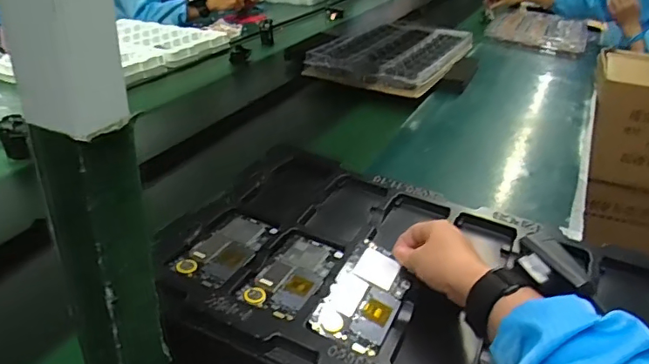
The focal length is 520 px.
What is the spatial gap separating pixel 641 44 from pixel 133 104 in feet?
4.927

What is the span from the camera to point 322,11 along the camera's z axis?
1956mm

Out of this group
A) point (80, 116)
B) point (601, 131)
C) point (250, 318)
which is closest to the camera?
point (80, 116)

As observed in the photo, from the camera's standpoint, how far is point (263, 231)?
0.608 metres

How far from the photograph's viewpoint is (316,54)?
1.288m

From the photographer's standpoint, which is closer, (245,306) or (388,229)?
(245,306)

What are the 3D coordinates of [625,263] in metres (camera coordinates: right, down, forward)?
(0.351, 0.095, 0.603)

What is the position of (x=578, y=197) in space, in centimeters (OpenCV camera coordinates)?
(44.1, 2.6, 89.6)

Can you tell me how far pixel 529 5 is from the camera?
2.006 m

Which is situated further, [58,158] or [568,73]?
[568,73]

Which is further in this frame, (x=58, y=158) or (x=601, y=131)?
(x=601, y=131)

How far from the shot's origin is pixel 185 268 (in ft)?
1.760

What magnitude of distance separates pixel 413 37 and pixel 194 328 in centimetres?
120.8

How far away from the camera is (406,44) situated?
4.638 feet

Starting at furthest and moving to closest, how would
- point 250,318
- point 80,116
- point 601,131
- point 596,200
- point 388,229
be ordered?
point 596,200 > point 601,131 > point 388,229 > point 250,318 > point 80,116

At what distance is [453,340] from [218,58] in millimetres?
1187

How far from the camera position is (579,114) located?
1203 mm

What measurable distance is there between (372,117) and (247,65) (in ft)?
1.706

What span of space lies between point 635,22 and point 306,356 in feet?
5.431

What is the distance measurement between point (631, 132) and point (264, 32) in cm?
107.2

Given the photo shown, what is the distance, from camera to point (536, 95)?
5.427 ft

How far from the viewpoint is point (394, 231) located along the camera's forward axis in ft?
2.058

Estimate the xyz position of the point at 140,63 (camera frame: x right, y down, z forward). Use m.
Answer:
(-0.446, -0.288, 1.249)
